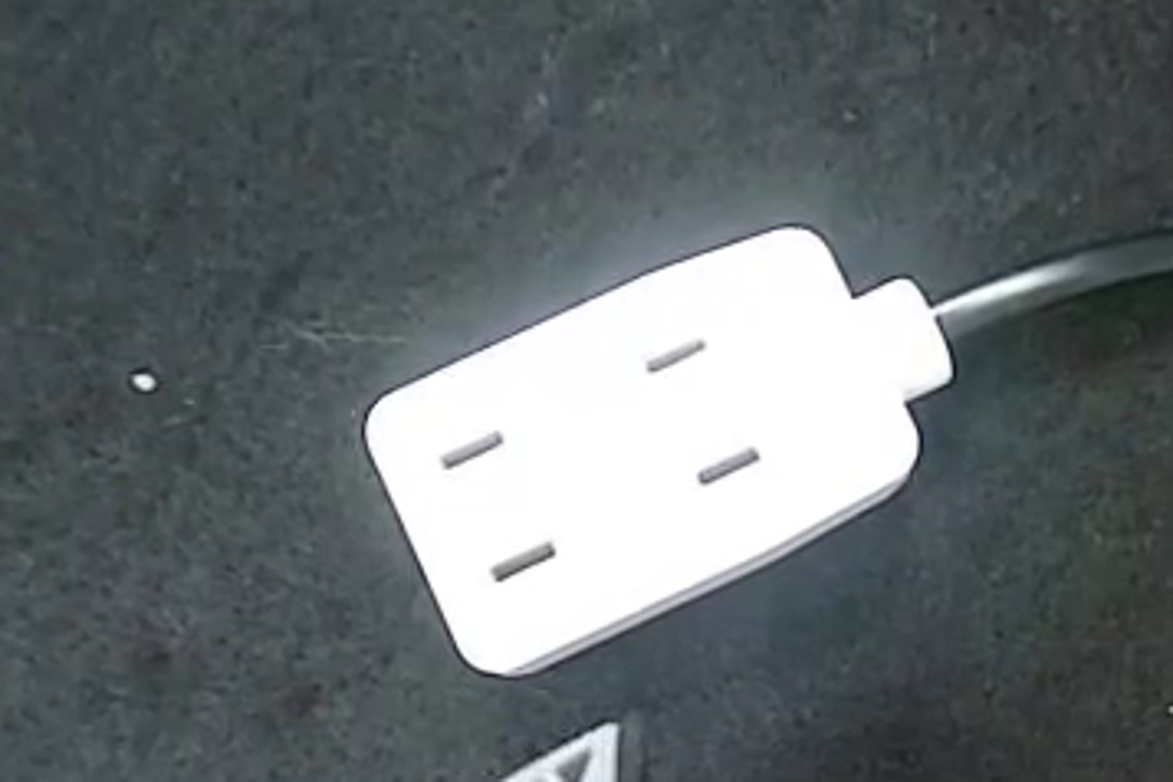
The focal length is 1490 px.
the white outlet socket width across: 31 millimeters
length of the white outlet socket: 57 millimeters
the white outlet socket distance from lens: 143 millimeters
